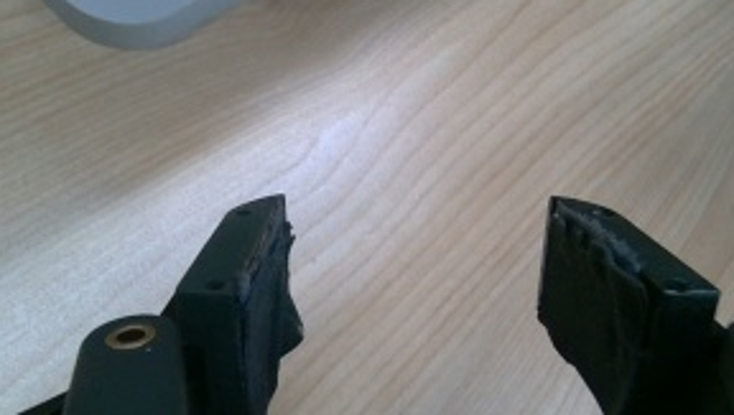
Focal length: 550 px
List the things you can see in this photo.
Two black gripper jaws, a wood-grain surface and part of a rounded grey object.
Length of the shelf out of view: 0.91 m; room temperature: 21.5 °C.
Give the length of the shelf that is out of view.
0.91 m
When you look at this photo, can you tell me which of the two, the table at 434,90 or the surface at 29,133, is positioned farther away from the camera that took it?
The table at 434,90.
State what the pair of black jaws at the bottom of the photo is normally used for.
Gripping and holding objects
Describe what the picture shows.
An open black gripper is held over a light wood-grain surface, with the edge of a rounded grey object at the top left.
